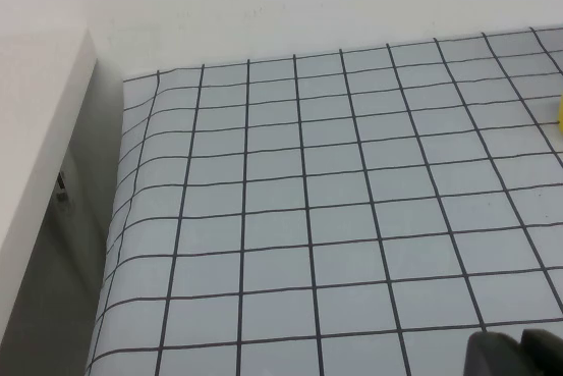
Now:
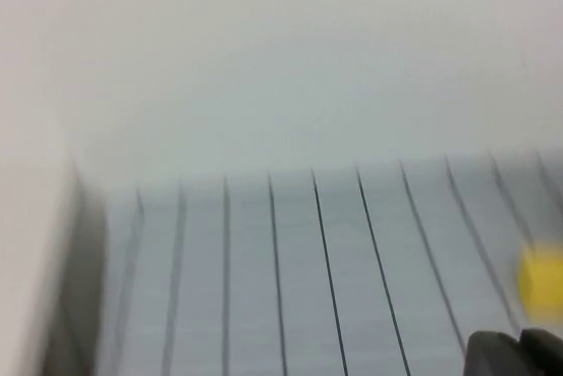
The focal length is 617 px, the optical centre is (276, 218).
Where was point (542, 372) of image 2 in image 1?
on the gripper
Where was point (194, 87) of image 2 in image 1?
out of view
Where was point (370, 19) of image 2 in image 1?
out of view
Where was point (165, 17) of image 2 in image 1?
out of view
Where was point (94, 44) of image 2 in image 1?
out of view
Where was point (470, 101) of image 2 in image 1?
out of view
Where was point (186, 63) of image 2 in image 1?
out of view
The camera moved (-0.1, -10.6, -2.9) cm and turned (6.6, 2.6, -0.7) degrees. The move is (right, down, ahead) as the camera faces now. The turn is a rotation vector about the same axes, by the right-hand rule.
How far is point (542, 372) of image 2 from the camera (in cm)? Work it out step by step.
Same point in image 1: it moves with the camera, so can't triangulate
Depth by eye ~ 9.8 cm
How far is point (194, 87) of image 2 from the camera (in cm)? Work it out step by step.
Same point in image 1: out of view, so can't triangulate
Depth by eye ~ 67.8 cm
